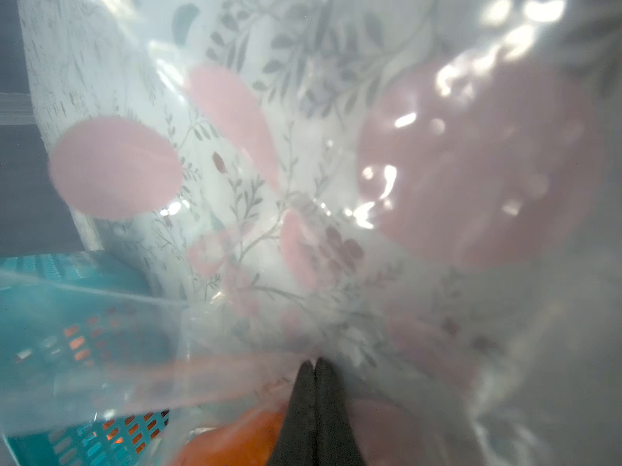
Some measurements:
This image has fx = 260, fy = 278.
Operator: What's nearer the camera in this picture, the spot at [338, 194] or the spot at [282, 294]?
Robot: spot at [338, 194]
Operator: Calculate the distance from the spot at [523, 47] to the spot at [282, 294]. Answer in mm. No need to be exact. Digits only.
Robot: 92
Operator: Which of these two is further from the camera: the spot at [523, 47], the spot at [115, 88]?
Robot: spot at [115, 88]
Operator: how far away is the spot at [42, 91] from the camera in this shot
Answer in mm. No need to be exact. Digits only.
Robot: 405
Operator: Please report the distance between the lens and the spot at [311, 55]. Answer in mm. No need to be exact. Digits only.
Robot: 65
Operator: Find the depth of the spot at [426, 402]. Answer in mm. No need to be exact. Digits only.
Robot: 69
